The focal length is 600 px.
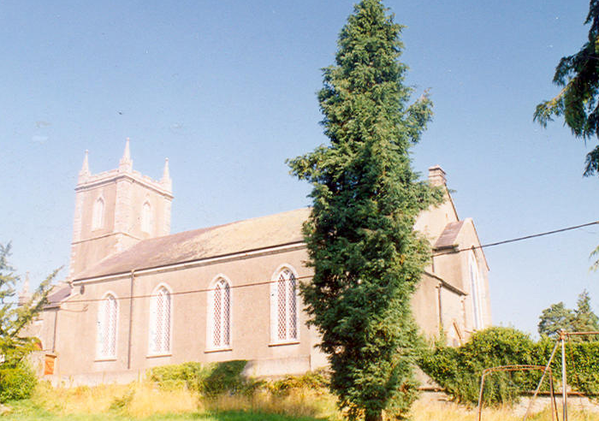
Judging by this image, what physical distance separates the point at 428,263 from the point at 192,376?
1509 centimetres

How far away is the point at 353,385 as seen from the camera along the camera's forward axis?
622 inches

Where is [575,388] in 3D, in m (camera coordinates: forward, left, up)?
(19.72, -9.16, -5.89)

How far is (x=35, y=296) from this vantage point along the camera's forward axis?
708 inches

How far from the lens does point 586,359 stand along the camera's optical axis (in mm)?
19647

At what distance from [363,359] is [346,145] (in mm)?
6058

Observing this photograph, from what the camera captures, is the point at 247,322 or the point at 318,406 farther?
the point at 247,322

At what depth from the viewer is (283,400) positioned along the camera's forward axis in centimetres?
2274

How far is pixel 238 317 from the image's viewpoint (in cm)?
3106

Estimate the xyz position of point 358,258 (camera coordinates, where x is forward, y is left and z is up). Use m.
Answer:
(16.15, -1.59, -1.31)

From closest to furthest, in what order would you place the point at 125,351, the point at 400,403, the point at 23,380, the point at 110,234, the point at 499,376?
the point at 400,403 → the point at 499,376 → the point at 23,380 → the point at 125,351 → the point at 110,234

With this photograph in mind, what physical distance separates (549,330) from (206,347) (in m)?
38.5

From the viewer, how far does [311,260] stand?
779 inches

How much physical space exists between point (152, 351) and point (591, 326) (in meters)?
38.0

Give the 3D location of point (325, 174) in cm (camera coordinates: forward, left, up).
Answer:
(1776, -78, 108)

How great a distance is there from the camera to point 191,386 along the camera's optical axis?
27.4 meters

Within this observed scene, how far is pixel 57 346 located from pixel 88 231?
18515mm

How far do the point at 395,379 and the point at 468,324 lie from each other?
17.6 meters

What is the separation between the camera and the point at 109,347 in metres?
35.9

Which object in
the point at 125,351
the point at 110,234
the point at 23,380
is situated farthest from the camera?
the point at 110,234

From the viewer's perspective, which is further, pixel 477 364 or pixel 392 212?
pixel 477 364

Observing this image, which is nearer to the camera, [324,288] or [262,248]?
[324,288]

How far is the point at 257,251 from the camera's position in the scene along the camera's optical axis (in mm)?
31235
